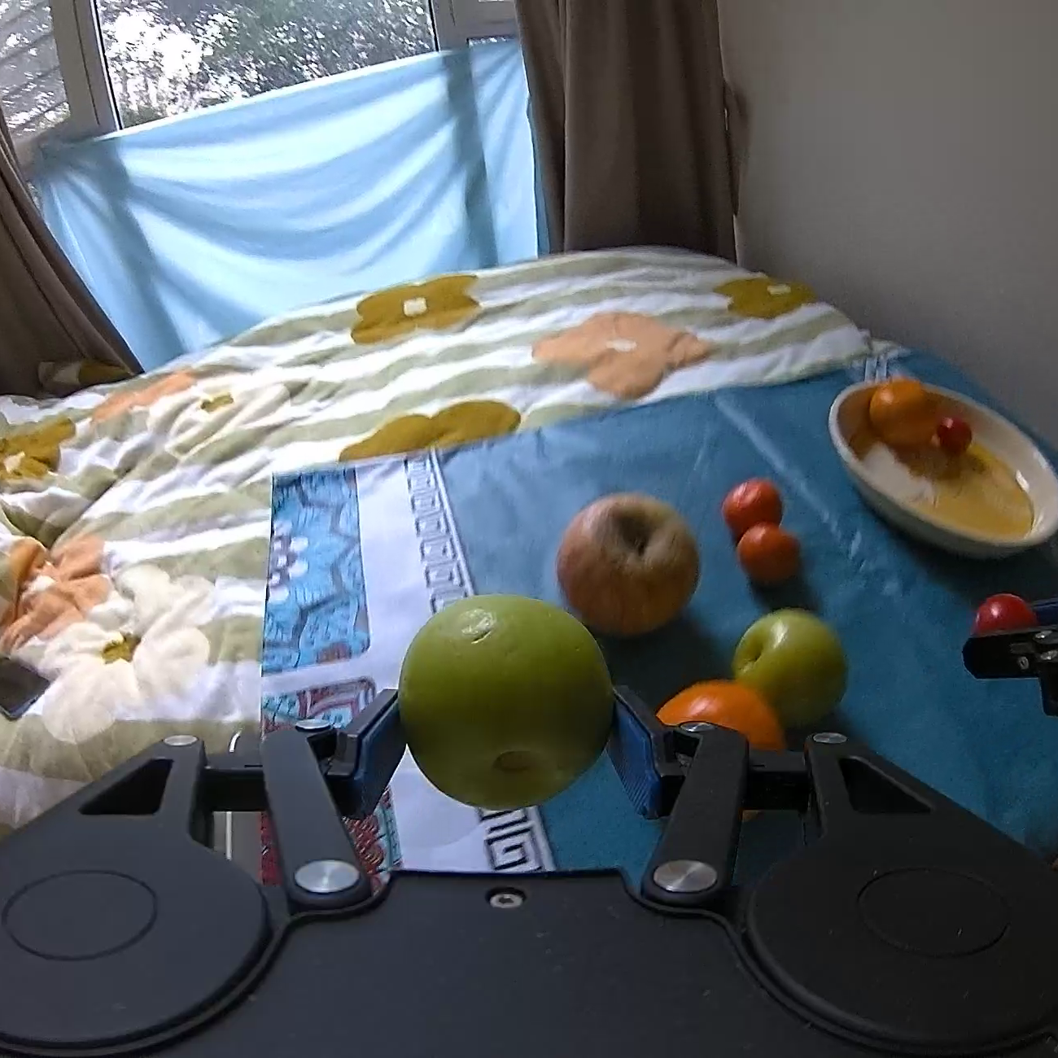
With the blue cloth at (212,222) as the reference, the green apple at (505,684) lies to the right in the picture.
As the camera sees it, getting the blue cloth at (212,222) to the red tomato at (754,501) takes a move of 91.6 cm right, 85.3 cm down and 92.2 cm back.
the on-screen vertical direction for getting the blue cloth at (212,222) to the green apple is down
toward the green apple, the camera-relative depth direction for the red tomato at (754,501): closer
